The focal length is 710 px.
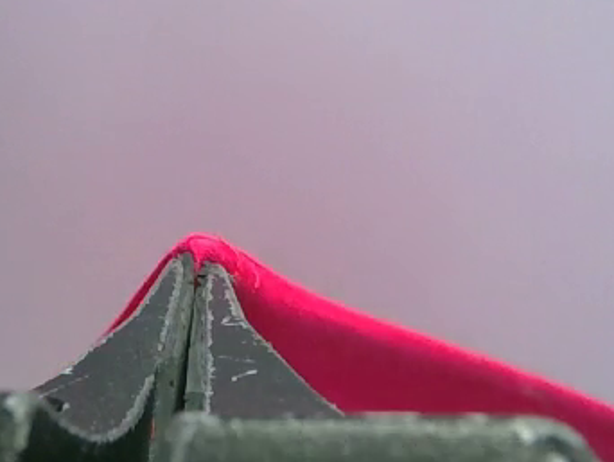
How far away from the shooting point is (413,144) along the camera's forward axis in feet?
2.18

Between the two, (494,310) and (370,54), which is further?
(494,310)

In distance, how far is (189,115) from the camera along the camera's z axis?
2.019ft

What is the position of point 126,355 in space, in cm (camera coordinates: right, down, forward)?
(-2.4, 1.6, 9.2)

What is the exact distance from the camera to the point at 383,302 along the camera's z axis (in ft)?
2.41

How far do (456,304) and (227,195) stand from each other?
270 mm

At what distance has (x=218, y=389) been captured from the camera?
0.08 metres

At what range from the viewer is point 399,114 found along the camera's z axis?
2.136 ft

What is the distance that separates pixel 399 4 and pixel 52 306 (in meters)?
0.43

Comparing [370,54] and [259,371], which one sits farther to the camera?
[370,54]

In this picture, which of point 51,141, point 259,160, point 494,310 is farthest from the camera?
point 494,310

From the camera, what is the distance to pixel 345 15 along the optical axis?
60.4 cm

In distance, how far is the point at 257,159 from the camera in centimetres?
64.4

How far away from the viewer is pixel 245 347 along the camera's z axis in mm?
98

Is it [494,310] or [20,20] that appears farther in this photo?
[494,310]

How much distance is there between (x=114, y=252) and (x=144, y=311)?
568mm

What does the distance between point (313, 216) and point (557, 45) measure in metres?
0.27

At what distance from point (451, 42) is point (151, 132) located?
0.28 meters

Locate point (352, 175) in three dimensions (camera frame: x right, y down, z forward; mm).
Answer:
(41, -53, 668)

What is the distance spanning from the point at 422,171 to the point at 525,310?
0.20m

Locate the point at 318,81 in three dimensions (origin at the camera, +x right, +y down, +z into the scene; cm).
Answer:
(0.9, -13.3, 62.4)

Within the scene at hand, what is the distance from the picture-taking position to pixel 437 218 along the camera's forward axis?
703 millimetres

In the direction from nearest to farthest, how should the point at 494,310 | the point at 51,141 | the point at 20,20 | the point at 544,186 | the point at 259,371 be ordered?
the point at 259,371 → the point at 20,20 → the point at 51,141 → the point at 544,186 → the point at 494,310
